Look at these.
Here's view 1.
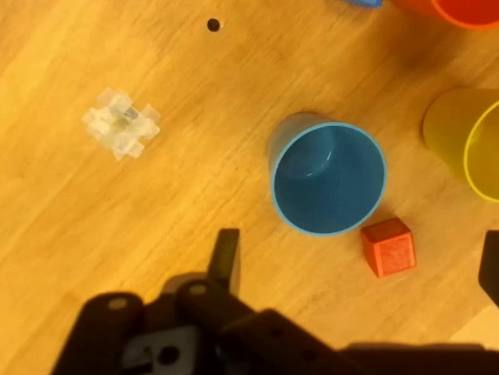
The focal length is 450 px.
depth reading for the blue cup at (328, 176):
35.7cm
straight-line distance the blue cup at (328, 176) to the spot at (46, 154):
21.5cm
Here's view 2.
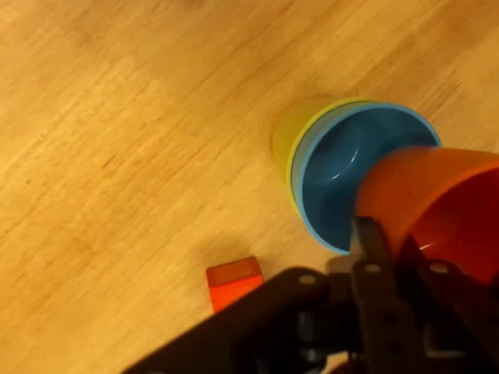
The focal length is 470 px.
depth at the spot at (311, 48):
30.0cm
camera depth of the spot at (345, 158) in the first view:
34.0cm
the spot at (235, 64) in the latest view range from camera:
29.5cm
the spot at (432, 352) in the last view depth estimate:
9.6cm
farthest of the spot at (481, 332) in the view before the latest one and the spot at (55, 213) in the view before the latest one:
the spot at (481, 332) in the view before the latest one
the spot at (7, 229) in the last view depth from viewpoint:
30.5cm
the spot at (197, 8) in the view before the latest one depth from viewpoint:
32.1cm
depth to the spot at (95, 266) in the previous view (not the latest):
38.4cm
